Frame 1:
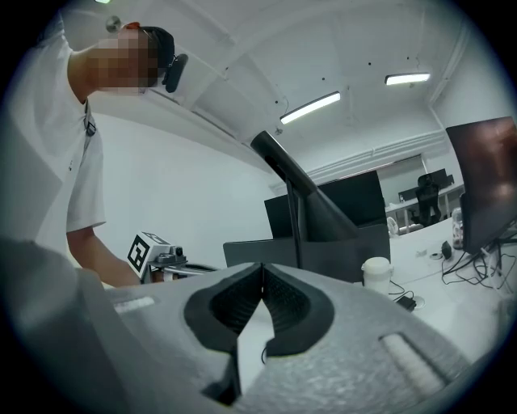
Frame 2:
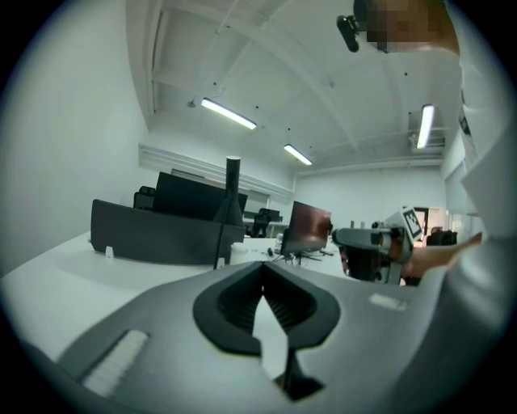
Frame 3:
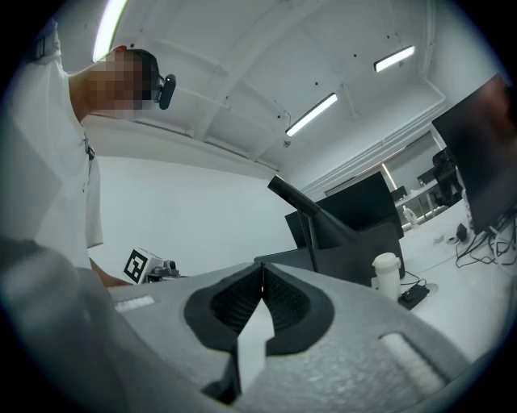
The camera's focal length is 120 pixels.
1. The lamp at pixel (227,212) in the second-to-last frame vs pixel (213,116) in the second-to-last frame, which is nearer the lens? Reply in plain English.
Should be the lamp at pixel (227,212) in the second-to-last frame.
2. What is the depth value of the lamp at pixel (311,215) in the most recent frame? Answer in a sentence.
The lamp at pixel (311,215) in the most recent frame sits about 1.0 ft away.
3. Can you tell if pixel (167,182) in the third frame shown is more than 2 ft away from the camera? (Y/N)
Y
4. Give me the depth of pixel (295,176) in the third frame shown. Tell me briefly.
Maybe 12.0 ft.
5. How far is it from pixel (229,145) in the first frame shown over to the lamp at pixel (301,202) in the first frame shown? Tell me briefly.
Estimated: 9.5 ft.
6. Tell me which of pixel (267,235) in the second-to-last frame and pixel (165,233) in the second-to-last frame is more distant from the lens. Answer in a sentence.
Pixel (267,235) in the second-to-last frame is further.
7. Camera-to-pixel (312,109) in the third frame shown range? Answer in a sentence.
The camera is 6.0 ft from pixel (312,109) in the third frame shown.
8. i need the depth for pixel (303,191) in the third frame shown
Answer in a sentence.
I'd estimate 11.2 ft.
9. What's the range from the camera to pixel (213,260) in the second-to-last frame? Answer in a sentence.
Its depth is about 2.1 ft.
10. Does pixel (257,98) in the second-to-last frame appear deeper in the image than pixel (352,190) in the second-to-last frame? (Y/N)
N
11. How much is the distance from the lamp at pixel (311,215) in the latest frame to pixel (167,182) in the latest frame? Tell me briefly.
Around 5.9 ft, point to point.
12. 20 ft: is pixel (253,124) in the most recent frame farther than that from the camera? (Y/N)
N
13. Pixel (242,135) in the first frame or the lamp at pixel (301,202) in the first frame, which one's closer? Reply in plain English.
The lamp at pixel (301,202) in the first frame, I think.
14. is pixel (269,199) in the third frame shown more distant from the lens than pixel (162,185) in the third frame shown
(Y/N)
Y
